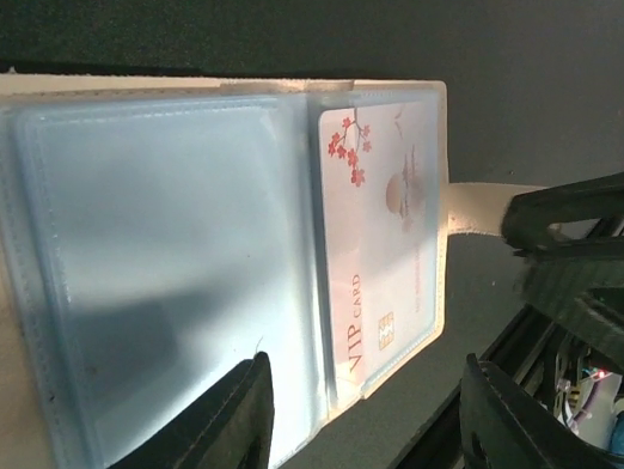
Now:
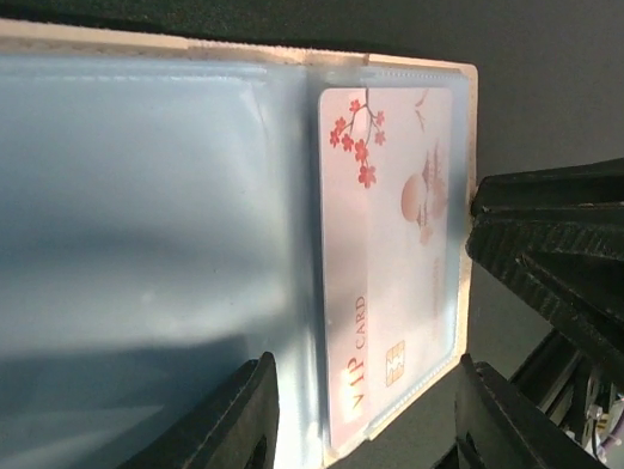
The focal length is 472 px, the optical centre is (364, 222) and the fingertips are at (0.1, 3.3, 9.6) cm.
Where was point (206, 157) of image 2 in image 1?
[237, 168]
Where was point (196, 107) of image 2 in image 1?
[229, 130]
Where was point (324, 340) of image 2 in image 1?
[328, 310]
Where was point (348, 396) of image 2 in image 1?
[347, 358]
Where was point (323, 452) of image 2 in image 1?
[328, 407]
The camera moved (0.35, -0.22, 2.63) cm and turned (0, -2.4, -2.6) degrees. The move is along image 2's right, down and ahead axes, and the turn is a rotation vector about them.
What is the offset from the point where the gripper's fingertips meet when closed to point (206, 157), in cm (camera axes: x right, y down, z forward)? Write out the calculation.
Match in image 1: (237, 168)
Lens distortion: small
Corrected for the turn = (237, 168) rotated by (0, 2.4, 2.6) degrees = (261, 163)
Shift in x = 261 − 206 = 55 px
Pixels from centre = 261 − 364 = -103 px
Depth = (focal length × move right − pixels from centre × move ahead) / shift = (472 × 0.35 − (-103) × 2.63) / 55 = (165.2 − (-270.89)) / 55 = 436.09 / 55 = 7.9 cm
Right of the camera = (x − centre x) × depth / focal length = (206 − 364) × 7.9 / 472 = -2.6 cm
Down from the camera = (y − centre y) × depth / focal length = (157 − 222) × 7.9 / 472 = -1.1 cm
Offset = (right, down, depth) − fingertips = (-2.6, -1.1, 7.9) − (0.1, 3.3, 9.6) = (-2.7, -4.4, -1.7) cm
If I closed now, would that point be between the fingertips? no
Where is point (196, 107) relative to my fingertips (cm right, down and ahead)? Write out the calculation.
Match in image 1: (229, 130)
Lens distortion: small
Corrected for the turn = (229, 130) rotated by (0, 2.4, 2.6) degrees = (254, 125)
Shift in x = 254 − 196 = 58 px
Pixels from centre = 254 − 364 = -110 px
Depth = (focal length × move right − pixels from centre × move ahead) / shift = (472 × 0.35 − (-110) × 2.63) / 58 = (165.2 − (-289.3)) / 58 = 454.5 / 58 = 7.8 cm
Right of the camera = (x − centre x) × depth / focal length = (196 − 364) × 7.8 / 472 = -2.8 cm
Down from the camera = (y − centre y) × depth / focal length = (107 − 222) × 7.8 / 472 = -1.9 cm
Offset = (right, down, depth) − fingertips = (-2.8, -1.9, 7.8) − (0.1, 3.3, 9.6) = (-2.9, -5.2, -1.8) cm
If I closed now, would that point be between the fingertips? no
